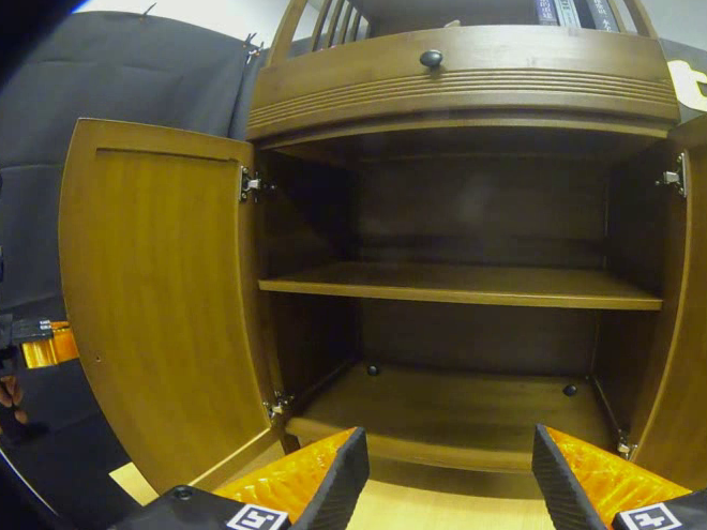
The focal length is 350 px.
Q: Please report the distance between the lens and the surface at (513, 301). I need it in cm. Write numbers in words.
A: Thirty-four centimetres
Q: Is the surface at (687, 429) nearer the camera than the surface at (515, 115), or is it the reverse?
A: The surface at (687, 429)
Q: Okay, the surface at (515, 403) versus the surface at (359, 43): which one's closer to the camera?
A: The surface at (359, 43)
Q: Depth of the surface at (261, 359) from the viewer, in cm? Write numbers in words.
A: Fifty-two centimetres
Q: How far back from the lens is the surface at (406, 385), in cm? Write numbers in words.
A: Sixty-eight centimetres
